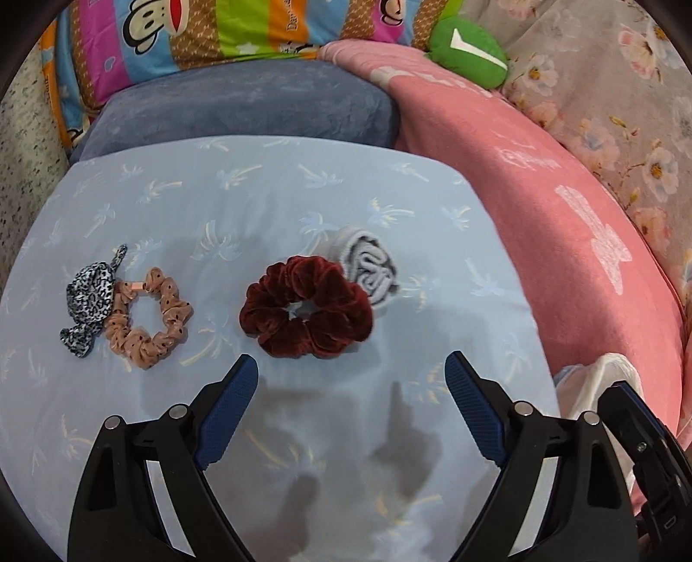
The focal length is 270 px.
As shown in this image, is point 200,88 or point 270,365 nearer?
point 270,365

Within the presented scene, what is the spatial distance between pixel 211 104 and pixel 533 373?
2.019ft

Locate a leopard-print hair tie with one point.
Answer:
(89, 298)

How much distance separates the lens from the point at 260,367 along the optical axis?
6.34 inches

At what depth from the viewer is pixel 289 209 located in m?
0.235

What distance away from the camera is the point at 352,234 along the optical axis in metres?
0.159

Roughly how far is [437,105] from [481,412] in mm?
547

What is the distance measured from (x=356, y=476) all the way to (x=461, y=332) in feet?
0.460

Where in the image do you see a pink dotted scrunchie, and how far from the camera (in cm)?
[149,318], 15.4 cm

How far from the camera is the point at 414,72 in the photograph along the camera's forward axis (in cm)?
52.8

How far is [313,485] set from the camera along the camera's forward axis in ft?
0.419

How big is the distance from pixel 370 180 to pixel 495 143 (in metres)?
0.272

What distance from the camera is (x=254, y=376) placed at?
0.360 feet

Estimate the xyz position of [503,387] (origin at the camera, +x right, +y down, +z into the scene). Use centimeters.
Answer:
(12.9, 8.9, 18.8)

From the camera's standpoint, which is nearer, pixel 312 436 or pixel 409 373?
pixel 312 436

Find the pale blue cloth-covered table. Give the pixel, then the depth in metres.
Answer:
(303, 186), 0.256 metres

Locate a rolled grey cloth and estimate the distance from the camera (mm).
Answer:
(370, 270), 161 mm

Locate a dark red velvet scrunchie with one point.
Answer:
(307,305)

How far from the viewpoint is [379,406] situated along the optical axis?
16.4 centimetres

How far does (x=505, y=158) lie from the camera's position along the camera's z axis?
351 millimetres

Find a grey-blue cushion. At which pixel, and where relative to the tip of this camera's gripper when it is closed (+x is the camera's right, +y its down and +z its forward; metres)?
[242,108], offset (-0.199, -0.353, 0.249)

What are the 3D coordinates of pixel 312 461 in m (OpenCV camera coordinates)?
(-0.024, 0.110, 0.137)

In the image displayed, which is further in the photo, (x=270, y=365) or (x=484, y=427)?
(x=270, y=365)
